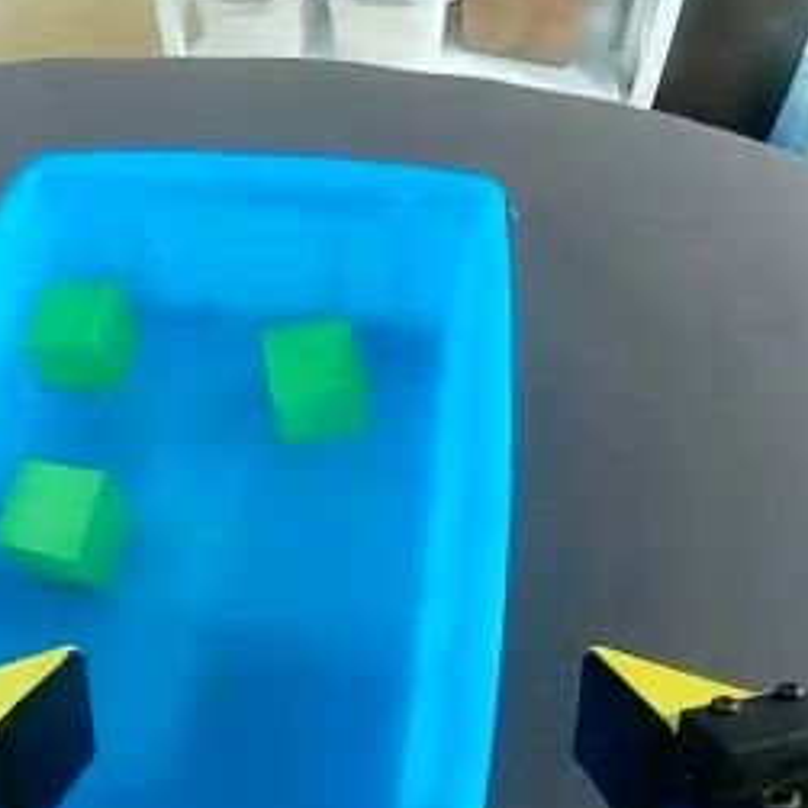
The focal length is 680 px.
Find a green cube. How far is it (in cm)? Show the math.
Position in the image: (313, 362)
Edge pixels: (308, 322), (327, 436)
Size in the image = sqrt((327 - 308)**2 + (436 - 322)**2) = 116 px
True size ~ 3.8 cm
Depth = focal length * true size / size in the image = 680 * 3.8 / 116 = 22.3 cm
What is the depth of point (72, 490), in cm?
19.2
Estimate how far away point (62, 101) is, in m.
0.366
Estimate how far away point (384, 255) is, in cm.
23.0
